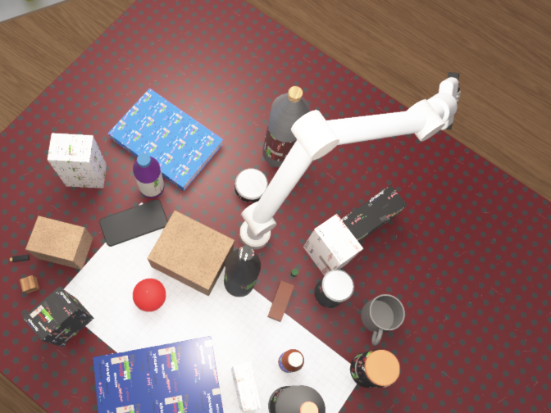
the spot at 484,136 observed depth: 2.6 meters
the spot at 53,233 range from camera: 1.2 meters
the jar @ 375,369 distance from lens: 1.2 meters
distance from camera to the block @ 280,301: 1.3 meters
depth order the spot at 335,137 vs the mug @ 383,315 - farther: the mug @ 383,315
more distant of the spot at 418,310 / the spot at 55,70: the spot at 55,70
